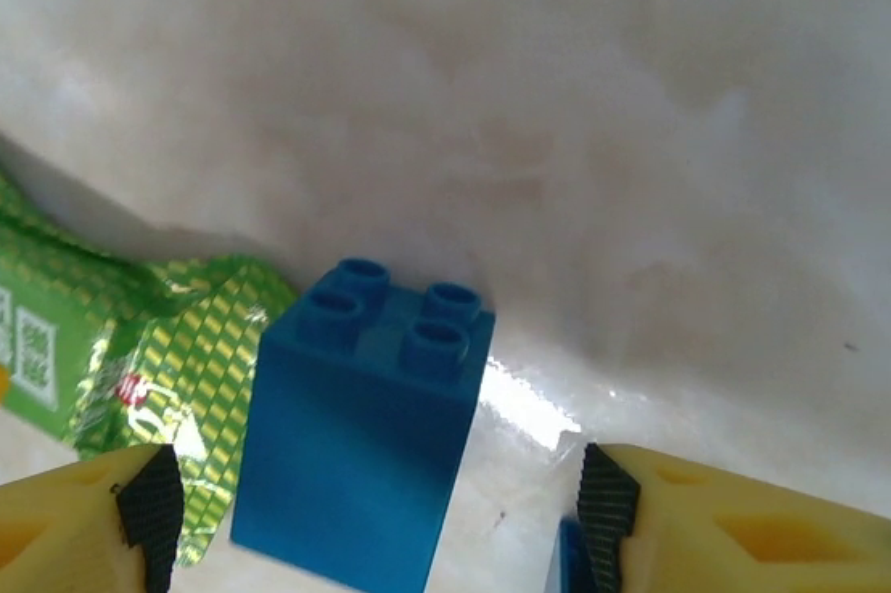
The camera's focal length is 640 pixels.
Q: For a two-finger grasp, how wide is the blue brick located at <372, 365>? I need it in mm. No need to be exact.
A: 30
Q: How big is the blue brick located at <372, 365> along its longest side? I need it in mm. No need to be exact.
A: 48
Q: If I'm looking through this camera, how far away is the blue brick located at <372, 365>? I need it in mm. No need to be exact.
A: 87
